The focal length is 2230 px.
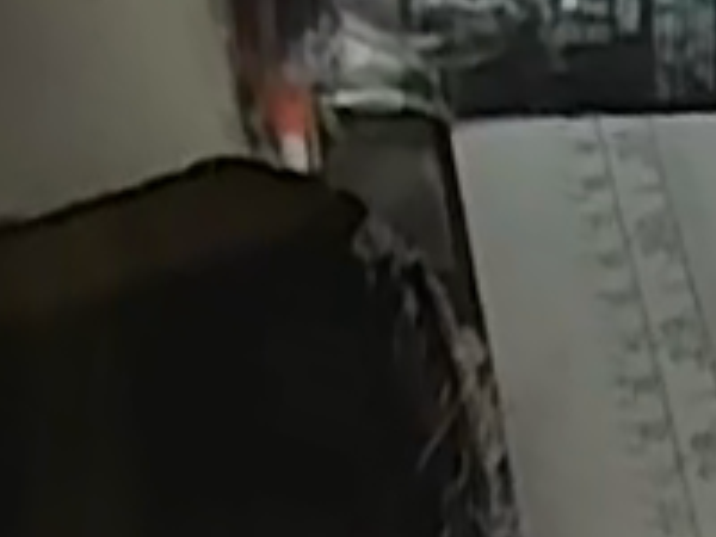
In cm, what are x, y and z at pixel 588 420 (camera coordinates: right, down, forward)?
(3.6, 2.4, 34.6)

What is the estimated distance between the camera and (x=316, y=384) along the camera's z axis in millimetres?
271

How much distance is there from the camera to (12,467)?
0.27 m

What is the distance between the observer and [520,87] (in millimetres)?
400

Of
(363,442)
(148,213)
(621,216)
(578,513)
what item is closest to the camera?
(363,442)

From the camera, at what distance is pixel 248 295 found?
28.1 centimetres

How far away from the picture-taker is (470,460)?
0.26 m

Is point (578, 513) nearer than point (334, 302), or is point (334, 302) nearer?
point (334, 302)

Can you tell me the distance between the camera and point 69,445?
0.27m

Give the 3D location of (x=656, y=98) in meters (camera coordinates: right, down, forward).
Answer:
(0.053, -0.031, 0.398)

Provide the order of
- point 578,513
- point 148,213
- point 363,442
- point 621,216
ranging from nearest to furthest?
point 363,442
point 148,213
point 578,513
point 621,216

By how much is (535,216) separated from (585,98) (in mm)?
30

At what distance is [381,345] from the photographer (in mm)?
273

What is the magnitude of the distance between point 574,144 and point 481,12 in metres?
0.03

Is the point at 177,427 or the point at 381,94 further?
the point at 381,94

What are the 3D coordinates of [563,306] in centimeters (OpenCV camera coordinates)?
(3.4, 0.6, 36.6)

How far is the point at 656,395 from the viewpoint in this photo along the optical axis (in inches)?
13.73

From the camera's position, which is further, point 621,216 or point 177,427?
point 621,216

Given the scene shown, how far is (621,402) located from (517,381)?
0.055 ft

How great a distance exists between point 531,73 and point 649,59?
21 mm

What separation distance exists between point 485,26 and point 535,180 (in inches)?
1.14

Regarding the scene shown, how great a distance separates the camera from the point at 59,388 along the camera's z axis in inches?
10.96

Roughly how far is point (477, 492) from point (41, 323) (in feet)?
0.21
